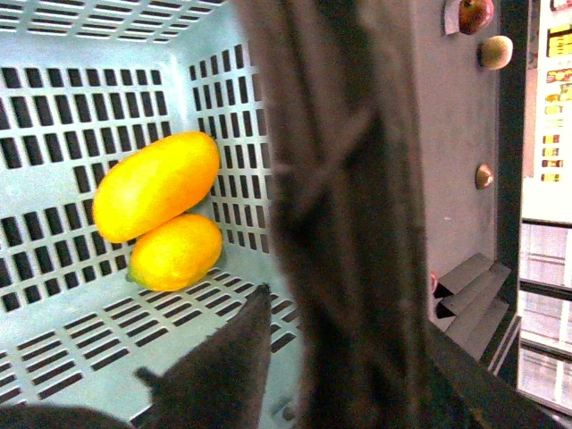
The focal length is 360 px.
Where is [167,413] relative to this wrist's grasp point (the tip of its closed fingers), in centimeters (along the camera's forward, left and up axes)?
(-5.0, 2.6, -0.7)

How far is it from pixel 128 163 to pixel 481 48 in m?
1.03

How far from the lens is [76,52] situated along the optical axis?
0.26 m

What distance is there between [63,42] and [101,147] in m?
0.07

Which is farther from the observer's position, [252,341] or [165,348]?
[165,348]

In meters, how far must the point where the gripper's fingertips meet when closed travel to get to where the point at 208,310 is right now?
0.19

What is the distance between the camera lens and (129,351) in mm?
237

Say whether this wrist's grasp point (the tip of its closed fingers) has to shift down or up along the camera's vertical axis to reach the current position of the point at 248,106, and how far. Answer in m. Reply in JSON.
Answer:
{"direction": "up", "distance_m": 0.104}

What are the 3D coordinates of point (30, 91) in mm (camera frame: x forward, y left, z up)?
(240, 173, 87)

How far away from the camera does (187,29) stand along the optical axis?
0.880 ft

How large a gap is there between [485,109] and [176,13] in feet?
3.49

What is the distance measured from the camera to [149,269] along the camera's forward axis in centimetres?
28.2

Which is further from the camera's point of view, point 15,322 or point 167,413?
point 15,322

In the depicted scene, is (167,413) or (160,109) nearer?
(167,413)

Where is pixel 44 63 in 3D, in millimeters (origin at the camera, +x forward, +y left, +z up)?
(243, 166, 107)

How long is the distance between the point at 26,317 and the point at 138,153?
143 mm

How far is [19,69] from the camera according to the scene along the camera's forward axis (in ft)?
0.77

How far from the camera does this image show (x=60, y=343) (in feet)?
0.81

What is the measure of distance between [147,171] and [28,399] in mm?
160

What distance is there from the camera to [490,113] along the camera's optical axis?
1.09 meters

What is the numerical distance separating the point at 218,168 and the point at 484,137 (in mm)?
1034

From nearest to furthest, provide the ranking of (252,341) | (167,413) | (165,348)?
(167,413) → (252,341) → (165,348)

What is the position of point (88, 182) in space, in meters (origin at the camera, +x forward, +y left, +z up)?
(0.272, 0.151, 0.028)

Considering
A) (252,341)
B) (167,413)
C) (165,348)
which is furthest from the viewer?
(165,348)

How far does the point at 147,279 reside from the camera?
28.5 centimetres

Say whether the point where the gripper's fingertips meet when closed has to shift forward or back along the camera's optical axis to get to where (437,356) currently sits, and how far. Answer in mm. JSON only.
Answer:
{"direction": "back", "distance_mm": 29}

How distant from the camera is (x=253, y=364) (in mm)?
83
